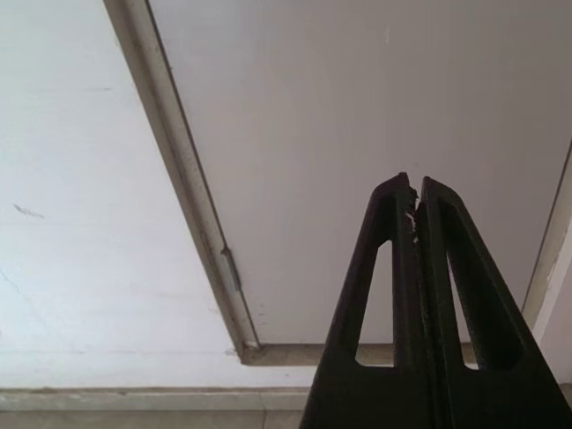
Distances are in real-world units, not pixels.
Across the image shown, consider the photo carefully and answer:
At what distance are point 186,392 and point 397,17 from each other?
94.0 centimetres

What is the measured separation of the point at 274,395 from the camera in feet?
4.09

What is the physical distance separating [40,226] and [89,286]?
0.15 meters

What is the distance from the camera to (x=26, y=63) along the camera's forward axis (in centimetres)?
69.3

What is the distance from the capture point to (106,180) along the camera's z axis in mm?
821

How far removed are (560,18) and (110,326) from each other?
90.5cm

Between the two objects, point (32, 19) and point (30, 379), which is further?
point (30, 379)

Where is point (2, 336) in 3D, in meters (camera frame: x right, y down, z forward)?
(-0.534, 0.232, 1.167)

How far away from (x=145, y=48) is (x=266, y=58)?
14.0 centimetres

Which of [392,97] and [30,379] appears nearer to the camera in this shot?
[392,97]

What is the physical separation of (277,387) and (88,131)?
0.71 meters

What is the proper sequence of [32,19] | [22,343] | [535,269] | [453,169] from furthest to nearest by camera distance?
[22,343], [535,269], [453,169], [32,19]

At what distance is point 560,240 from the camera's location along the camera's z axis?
85.3 centimetres

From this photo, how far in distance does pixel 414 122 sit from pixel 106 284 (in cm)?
58.9

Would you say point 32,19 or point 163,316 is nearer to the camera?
point 32,19

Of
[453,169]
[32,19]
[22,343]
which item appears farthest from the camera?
[22,343]

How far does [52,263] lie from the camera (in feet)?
3.20

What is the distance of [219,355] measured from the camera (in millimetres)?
1152

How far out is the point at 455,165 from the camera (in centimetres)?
77.2

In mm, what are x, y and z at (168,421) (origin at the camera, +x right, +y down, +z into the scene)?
(-253, 456, 1302)

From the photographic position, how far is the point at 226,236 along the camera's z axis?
93.3 centimetres

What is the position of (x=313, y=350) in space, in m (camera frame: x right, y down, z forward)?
(0.057, 0.269, 1.145)

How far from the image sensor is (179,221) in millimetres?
868
